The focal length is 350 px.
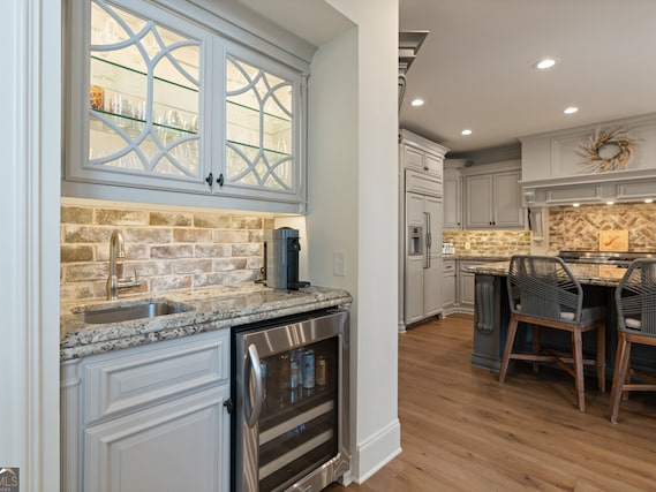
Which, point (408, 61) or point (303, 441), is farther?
point (408, 61)

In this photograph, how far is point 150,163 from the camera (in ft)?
4.39

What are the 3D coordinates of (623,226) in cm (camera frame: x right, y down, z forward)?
(397, -26, 488)

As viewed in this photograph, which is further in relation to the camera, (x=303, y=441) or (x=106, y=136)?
(x=303, y=441)

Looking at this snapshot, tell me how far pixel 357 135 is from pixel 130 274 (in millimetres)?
1255

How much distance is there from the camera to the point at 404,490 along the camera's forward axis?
1.67m

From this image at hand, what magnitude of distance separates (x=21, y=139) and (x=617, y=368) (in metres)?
3.22

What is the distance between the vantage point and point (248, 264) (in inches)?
80.8

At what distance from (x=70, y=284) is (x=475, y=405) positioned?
8.61 ft

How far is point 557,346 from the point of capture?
3245 mm

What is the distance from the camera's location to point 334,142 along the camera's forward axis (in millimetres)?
1807

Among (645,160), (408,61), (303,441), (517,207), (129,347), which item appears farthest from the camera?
(517,207)

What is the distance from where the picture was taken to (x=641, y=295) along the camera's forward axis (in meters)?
2.30

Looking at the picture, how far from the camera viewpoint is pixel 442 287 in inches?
214

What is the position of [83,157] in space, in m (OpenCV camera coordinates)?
(-0.84, -0.30, 1.16)

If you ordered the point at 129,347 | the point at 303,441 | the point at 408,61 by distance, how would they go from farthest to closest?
1. the point at 408,61
2. the point at 303,441
3. the point at 129,347

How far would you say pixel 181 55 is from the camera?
1.44 meters

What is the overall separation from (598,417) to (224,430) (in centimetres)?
252

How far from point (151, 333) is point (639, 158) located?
569 centimetres

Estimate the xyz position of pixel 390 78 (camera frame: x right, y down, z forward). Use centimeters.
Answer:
(34, -91, 192)

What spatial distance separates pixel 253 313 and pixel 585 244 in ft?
18.1

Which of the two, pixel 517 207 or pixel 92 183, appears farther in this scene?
pixel 517 207

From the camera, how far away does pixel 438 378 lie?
3.07 meters
